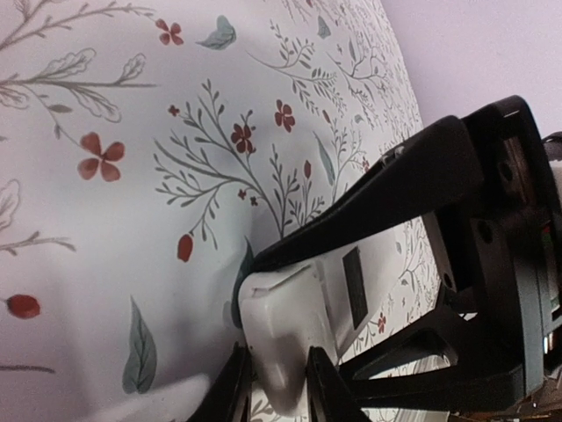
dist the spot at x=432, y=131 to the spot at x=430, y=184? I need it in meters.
0.014 m.
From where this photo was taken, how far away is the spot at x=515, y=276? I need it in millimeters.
67 mm.
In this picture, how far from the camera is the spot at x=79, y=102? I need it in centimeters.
6.4 cm.
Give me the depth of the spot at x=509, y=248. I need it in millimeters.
67 mm.
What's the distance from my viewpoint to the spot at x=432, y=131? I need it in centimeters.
7.2 cm.
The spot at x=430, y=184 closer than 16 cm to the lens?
Yes.
